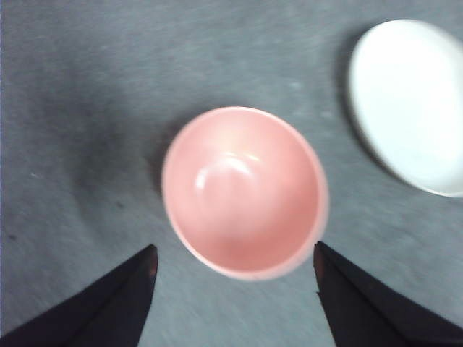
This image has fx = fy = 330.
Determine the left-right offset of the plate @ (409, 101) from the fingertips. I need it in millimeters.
Right: 195 millimeters.
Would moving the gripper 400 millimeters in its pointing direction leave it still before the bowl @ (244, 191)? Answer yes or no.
No.
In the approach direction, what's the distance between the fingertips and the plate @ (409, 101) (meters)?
0.276 meters.
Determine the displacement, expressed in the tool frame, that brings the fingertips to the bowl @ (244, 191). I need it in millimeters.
Right: 6 millimeters; down: 43 millimeters; forward: 157 millimeters.
